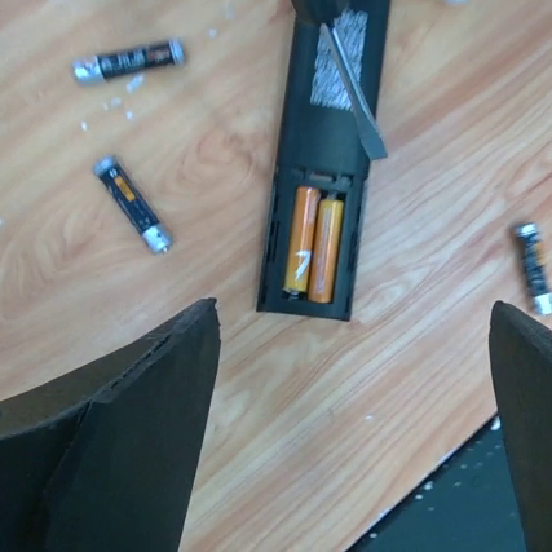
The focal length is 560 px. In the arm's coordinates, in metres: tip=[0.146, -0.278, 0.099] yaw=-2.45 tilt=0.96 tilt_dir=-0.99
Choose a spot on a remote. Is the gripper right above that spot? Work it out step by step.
Remote: at (299, 137)
Spot straight below the gripper: (320, 300)
Error right in the picture ≈ -0.011 m
Error up in the picture ≈ 0.066 m
Picture right, in the arm's axes = (cos(yaw), sin(yaw)) = (cos(-2.45), sin(-2.45)) = (-0.770, -0.638)
Picture up, in the arm's axes = (-sin(yaw), cos(yaw)) = (0.638, -0.770)
Move = error right × picture right + error up × picture up = -0.011 × (-0.770, -0.638) + 0.066 × (0.638, -0.770) = (0.051, -0.044) m
Goal = tip + move = (0.146, -0.278) + (0.051, -0.044) = (0.197, -0.322) m
Length of the move = √(0.051² + (-0.044)²) = 0.067 m
Lined up (within 0.02 m)? 0.067 ≥ 0.02, so no
